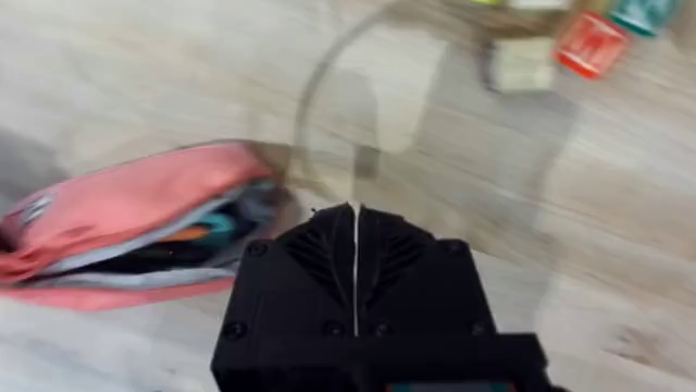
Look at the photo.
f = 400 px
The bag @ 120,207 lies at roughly 23.9 cm from the camera.
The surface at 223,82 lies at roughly 28.3 cm from the camera.
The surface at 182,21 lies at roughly 27.3 cm from the camera.
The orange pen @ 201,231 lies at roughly 26.1 cm from the camera.
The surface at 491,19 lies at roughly 25.2 cm from the camera.
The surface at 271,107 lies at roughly 28.4 cm from the camera.
